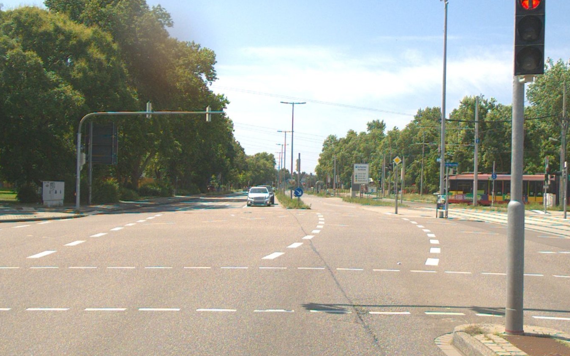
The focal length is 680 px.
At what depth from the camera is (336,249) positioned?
16.6 meters

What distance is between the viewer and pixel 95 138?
4729cm

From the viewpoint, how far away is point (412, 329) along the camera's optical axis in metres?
7.33

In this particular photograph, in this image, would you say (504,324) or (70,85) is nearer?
(504,324)

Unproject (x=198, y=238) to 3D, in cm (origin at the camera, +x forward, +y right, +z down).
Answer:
(1947, -246, 166)

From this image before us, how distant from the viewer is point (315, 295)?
941 centimetres

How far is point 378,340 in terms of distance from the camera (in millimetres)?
6740

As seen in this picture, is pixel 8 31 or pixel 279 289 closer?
pixel 279 289

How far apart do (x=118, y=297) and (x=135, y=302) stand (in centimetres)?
54

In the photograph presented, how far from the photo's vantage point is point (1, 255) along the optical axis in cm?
1475

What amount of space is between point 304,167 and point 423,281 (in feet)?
114

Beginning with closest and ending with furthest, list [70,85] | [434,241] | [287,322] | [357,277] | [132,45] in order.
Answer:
[287,322] < [357,277] < [434,241] < [70,85] < [132,45]

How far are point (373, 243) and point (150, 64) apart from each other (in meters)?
33.3

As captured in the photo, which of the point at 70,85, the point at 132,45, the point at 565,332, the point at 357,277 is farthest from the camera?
the point at 132,45

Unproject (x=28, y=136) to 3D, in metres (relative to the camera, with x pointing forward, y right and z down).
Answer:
(40.57, -15.15, -2.33)

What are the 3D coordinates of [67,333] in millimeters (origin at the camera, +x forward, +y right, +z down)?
(6916, -2203, 1499)

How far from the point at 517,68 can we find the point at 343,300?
4.06 m

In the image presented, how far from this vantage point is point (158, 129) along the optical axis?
59.0 metres

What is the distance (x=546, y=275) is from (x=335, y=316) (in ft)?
20.8

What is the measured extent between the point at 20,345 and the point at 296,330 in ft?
8.97

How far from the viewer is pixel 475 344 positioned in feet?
20.0

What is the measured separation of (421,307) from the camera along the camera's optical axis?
880 centimetres

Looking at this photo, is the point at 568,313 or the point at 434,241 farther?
the point at 434,241
